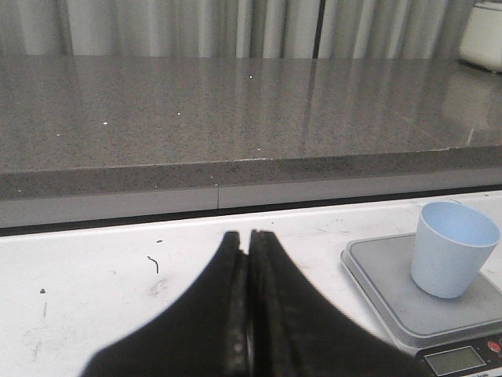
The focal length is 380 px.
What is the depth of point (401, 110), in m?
0.767
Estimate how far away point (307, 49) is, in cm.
114.6
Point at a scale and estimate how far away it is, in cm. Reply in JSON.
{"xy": [408, 298], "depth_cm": 41.0}
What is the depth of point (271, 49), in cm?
112.6
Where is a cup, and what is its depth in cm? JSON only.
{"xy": [451, 247], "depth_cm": 37.0}
